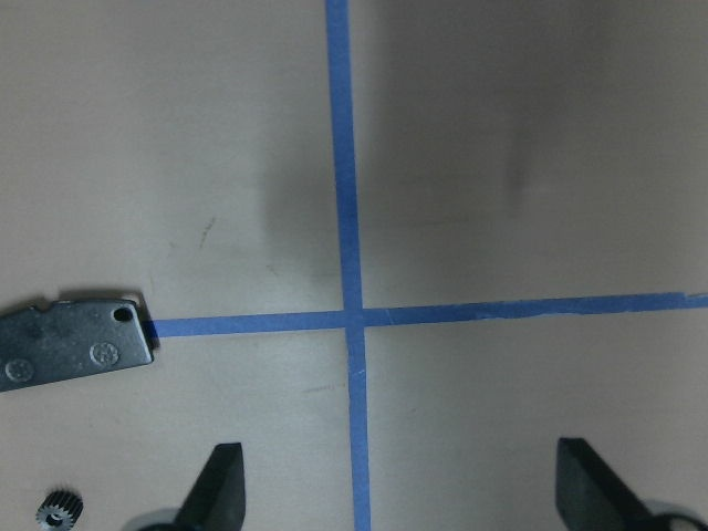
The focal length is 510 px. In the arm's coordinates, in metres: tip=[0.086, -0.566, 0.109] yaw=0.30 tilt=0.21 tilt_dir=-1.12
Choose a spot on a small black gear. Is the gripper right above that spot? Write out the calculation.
Small black gear: pixel (60, 511)
Going straight down, the gripper lands at: (373, 310)
Offset right in the image ≈ -0.180 m
Offset up in the image ≈ -0.116 m
Image right, in the arm's axes = (cos(yaw), sin(yaw)) = (cos(0.30), sin(0.30)) = (0.955, 0.296)
Image up, in the arm's axes = (-sin(yaw), cos(yaw)) = (-0.296, 0.955)
Move = offset right × image right + offset up × image up = -0.180 × (0.955, 0.296) + (-0.116) × (-0.296, 0.955) = (-0.138, -0.164) m
Goal = tip + move = (0.086, -0.566) + (-0.138, -0.164) = (-0.052, -0.730) m
Distance to move = √((-0.138)² + (-0.164)²) = 0.214 m
Lined up (within 0.02 m)? 0.214 ≥ 0.02, so no
